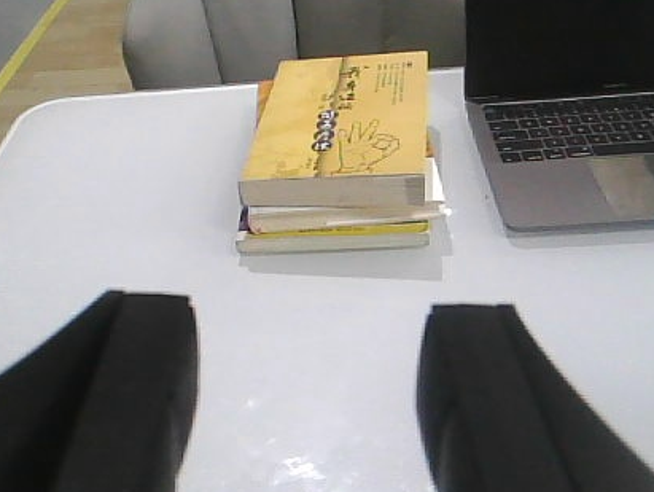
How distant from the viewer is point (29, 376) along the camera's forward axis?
0.089 meters

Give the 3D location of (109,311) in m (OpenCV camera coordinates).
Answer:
(-0.030, 0.009, 0.107)

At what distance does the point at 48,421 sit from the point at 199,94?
0.798 meters

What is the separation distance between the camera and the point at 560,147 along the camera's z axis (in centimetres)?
70.1

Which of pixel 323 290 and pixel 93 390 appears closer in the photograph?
pixel 93 390

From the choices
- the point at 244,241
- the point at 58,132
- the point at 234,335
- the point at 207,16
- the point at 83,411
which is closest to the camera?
the point at 83,411

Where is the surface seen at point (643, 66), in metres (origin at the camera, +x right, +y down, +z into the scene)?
(0.311, -0.177, 0.763)

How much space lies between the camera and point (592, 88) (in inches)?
30.43

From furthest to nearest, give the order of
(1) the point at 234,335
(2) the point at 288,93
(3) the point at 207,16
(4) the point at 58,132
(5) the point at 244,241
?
1. (3) the point at 207,16
2. (4) the point at 58,132
3. (2) the point at 288,93
4. (5) the point at 244,241
5. (1) the point at 234,335

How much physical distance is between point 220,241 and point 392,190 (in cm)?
15.4

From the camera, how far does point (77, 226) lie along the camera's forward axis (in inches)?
26.72

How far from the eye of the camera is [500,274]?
0.593m

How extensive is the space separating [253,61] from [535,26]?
1.590 ft

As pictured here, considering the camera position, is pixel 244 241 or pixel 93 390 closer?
pixel 93 390

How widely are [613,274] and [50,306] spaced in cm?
42.2

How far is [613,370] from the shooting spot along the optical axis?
514mm

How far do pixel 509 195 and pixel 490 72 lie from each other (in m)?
0.170

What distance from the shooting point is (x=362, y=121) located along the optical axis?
65.2 cm

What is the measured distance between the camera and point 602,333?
53.9 cm

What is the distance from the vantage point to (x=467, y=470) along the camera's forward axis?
87mm

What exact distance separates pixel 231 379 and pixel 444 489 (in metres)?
0.446

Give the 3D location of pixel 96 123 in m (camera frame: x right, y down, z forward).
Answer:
(-0.245, -0.130, 0.818)

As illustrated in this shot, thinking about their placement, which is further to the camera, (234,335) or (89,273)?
(89,273)
